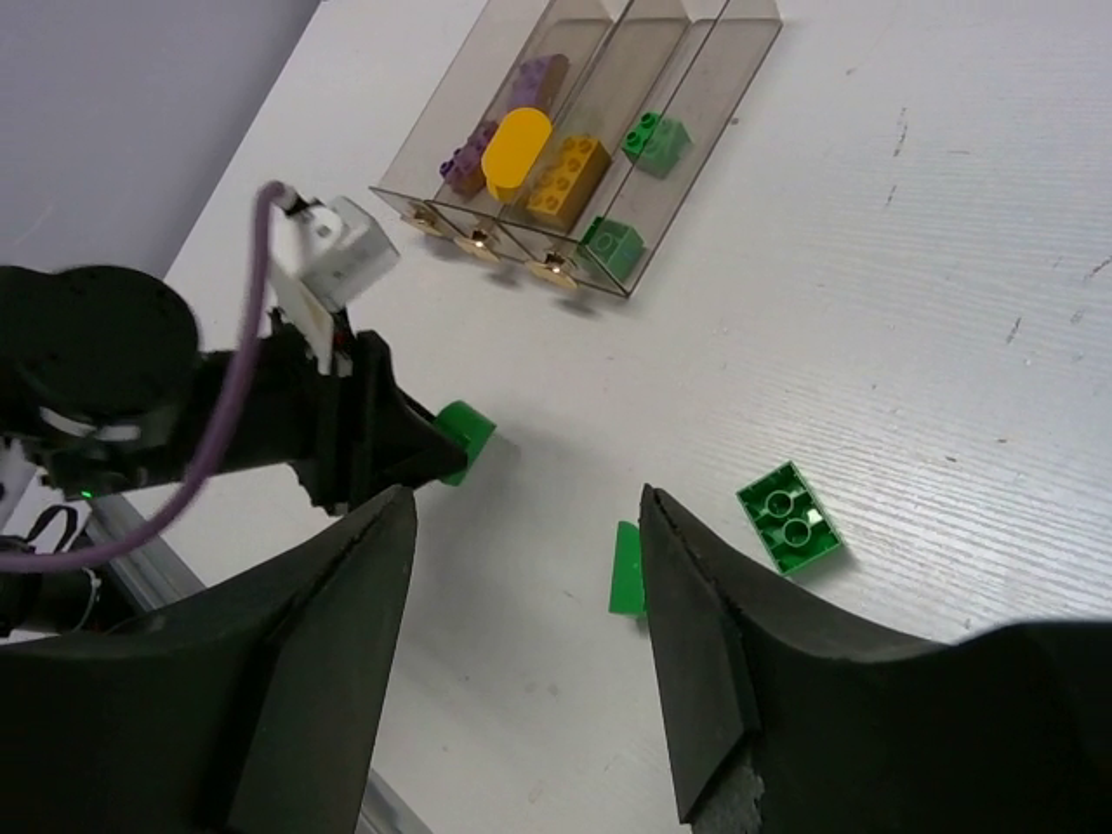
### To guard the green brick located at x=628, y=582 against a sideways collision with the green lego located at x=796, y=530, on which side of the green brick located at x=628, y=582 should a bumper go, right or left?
right

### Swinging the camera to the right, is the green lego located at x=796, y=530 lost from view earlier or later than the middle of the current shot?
later

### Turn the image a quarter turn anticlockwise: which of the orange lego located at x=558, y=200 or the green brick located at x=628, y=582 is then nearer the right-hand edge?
the green brick

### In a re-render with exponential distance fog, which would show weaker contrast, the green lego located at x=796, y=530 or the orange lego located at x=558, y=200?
the orange lego

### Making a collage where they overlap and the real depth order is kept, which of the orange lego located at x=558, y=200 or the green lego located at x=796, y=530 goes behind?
the orange lego

